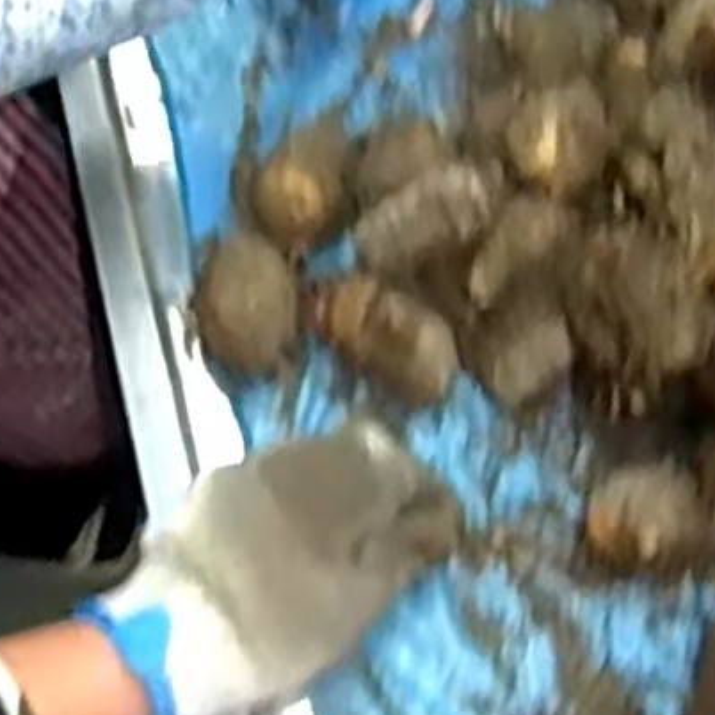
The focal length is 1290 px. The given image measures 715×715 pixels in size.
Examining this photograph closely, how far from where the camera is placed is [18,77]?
1.530 ft

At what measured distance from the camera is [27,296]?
726 millimetres

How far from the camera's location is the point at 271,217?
562 millimetres

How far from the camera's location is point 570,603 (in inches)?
21.00

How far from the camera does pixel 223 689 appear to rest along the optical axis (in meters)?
0.463

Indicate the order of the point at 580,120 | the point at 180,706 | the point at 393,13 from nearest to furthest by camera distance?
1. the point at 180,706
2. the point at 580,120
3. the point at 393,13

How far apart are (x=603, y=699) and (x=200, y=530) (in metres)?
0.175

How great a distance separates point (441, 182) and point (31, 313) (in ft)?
1.047

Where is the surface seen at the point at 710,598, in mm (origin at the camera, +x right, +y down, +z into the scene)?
(145, 99, 530)

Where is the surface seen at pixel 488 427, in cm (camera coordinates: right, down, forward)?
(5.6, 3.0, 55.6)

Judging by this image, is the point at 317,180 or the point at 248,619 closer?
the point at 248,619

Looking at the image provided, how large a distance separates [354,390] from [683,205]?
17.8cm

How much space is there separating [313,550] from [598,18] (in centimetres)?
28.7

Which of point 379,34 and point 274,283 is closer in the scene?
point 274,283

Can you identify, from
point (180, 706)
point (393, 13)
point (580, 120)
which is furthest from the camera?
point (393, 13)

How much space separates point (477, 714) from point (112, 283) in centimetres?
23.7

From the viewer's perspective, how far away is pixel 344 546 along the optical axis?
1.572 ft

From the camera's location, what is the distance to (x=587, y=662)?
524 millimetres

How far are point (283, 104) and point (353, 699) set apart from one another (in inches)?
10.86

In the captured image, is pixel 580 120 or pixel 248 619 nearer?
pixel 248 619

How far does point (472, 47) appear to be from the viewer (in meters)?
0.623

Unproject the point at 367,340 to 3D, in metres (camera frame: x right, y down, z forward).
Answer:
(0.004, -0.007, 0.543)

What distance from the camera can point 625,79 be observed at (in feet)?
1.912
